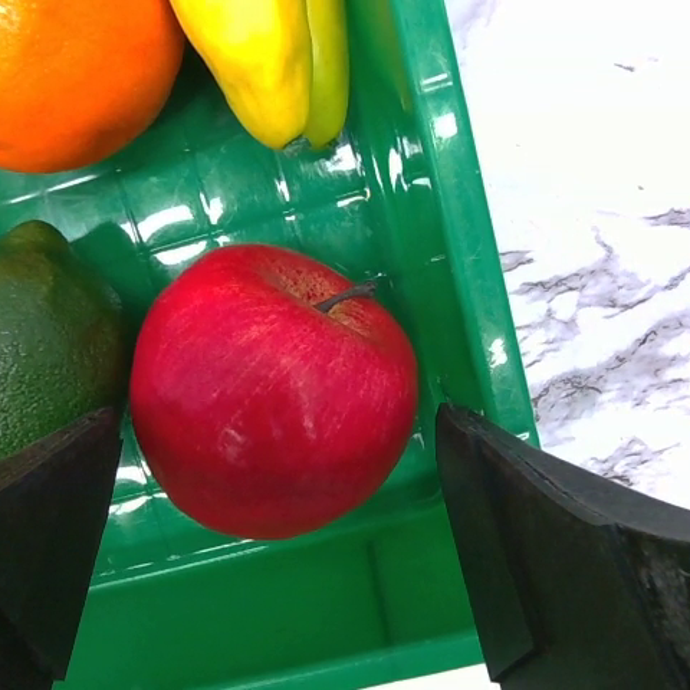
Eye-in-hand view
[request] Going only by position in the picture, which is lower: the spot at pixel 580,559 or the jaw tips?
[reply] the spot at pixel 580,559
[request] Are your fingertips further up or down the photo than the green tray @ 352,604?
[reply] up
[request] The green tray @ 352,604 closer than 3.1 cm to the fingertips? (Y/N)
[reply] N
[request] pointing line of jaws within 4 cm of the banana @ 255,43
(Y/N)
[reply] N
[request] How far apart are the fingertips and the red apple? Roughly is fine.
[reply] 3 cm
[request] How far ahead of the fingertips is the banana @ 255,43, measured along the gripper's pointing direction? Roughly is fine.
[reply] 5 cm
